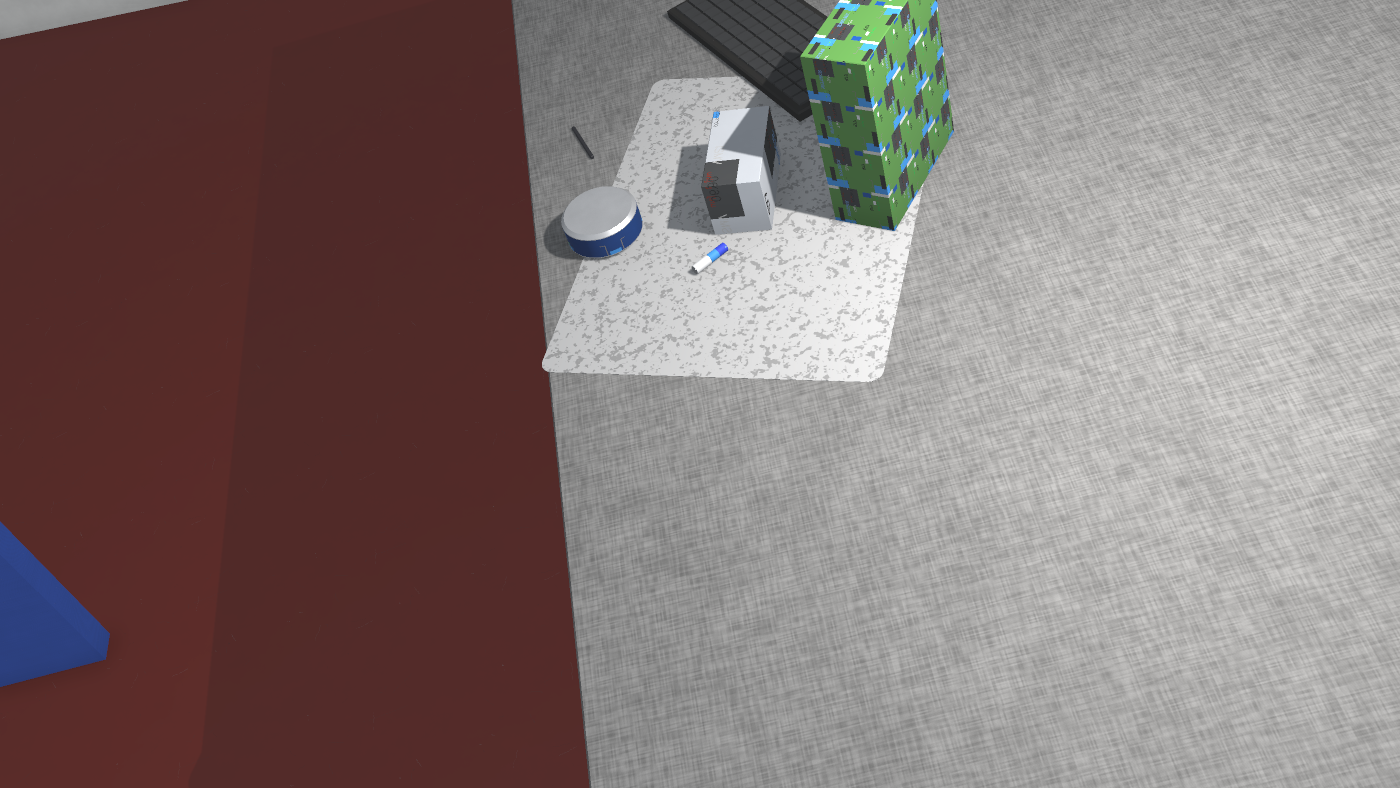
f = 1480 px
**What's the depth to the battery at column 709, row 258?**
Approximately 155 cm

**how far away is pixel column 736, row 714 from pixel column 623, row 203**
Approximately 63 cm

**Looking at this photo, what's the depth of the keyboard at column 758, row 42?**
Approximately 177 cm

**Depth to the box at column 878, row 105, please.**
Approximately 142 cm

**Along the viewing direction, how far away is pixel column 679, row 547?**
Approximately 133 cm

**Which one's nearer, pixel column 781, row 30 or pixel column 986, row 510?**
Pixel column 986, row 510

